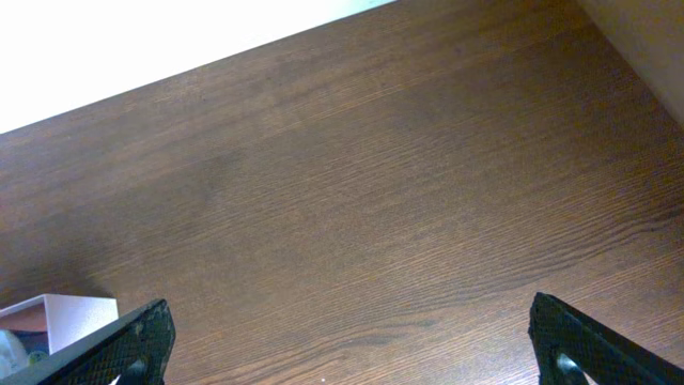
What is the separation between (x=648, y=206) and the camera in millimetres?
387

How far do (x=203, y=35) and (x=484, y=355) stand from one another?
0.498m

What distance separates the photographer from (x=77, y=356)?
0.207 ft

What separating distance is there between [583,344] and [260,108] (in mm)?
439

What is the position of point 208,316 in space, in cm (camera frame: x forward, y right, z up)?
(37.4, -14.1, -13.5)

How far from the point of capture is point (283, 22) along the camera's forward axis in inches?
18.71

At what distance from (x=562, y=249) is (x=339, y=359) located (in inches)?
10.55

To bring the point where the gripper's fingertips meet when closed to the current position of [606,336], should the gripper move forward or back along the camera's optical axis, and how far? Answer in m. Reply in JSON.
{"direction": "back", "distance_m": 0.024}

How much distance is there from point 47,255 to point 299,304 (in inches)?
12.15

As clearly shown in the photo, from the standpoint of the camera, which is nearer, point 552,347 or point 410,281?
point 552,347

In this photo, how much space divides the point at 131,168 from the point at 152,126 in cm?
6.2

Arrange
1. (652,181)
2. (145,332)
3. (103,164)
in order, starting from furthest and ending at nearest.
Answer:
(103,164), (652,181), (145,332)

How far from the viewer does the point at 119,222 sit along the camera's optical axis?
416mm

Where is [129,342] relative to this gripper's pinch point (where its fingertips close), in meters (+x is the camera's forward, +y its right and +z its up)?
(-0.020, -0.045, 0.002)

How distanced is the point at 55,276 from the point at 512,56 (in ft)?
2.078

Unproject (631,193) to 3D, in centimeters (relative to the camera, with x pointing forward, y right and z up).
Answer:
(39.3, 33.4, -0.2)

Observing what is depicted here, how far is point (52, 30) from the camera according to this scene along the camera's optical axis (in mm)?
374

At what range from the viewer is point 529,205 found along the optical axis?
0.395 meters

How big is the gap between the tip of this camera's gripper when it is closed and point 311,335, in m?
0.292

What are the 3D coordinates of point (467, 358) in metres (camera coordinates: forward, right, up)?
(0.346, 0.129, -0.168)

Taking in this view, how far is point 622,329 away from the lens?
1.138 ft

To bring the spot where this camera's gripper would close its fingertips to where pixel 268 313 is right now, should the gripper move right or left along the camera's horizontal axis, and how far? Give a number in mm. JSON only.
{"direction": "left", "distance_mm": 75}

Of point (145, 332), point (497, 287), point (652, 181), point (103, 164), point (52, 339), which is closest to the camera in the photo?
point (145, 332)

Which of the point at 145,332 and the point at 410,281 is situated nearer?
the point at 145,332

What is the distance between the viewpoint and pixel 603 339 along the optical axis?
0.228 feet

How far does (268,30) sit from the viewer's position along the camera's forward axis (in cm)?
47.8
